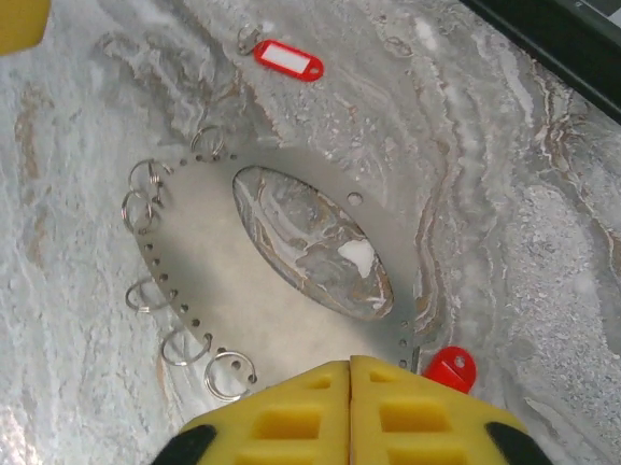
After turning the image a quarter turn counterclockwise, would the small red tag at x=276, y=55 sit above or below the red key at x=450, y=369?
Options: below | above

below

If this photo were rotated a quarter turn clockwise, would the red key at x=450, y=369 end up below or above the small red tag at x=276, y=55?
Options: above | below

below

